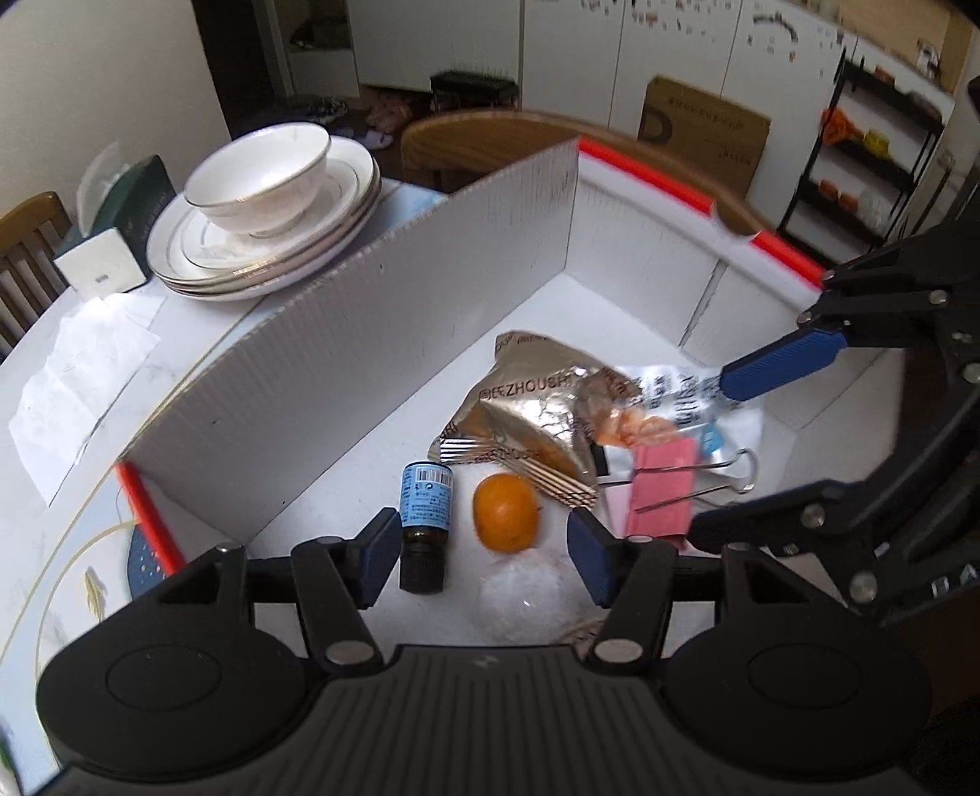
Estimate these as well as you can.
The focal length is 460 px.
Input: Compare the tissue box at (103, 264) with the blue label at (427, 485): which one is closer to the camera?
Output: the blue label
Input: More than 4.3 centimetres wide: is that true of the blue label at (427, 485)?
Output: nope
